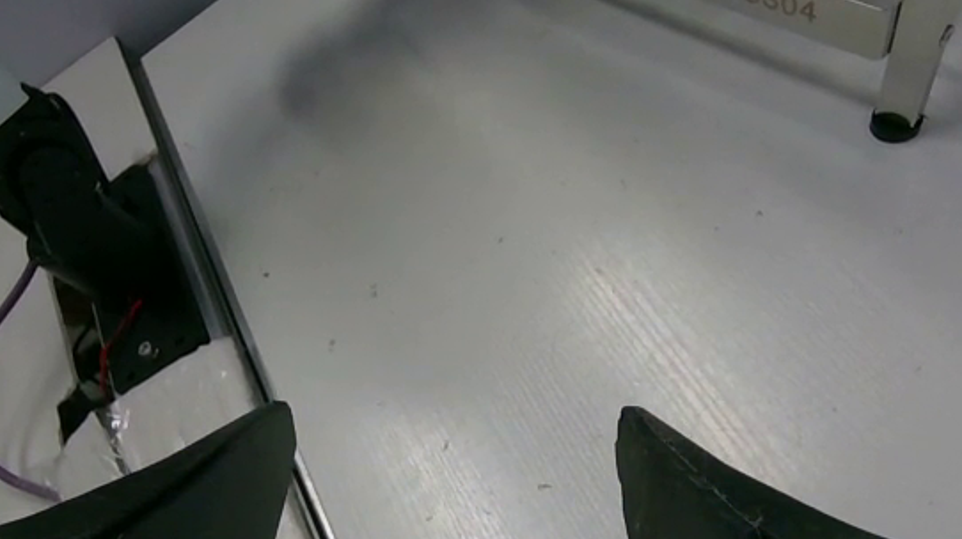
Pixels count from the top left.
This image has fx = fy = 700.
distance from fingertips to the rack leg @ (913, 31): 29.1 centimeters
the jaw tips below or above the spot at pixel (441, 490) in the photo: above
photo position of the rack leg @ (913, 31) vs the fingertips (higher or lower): higher
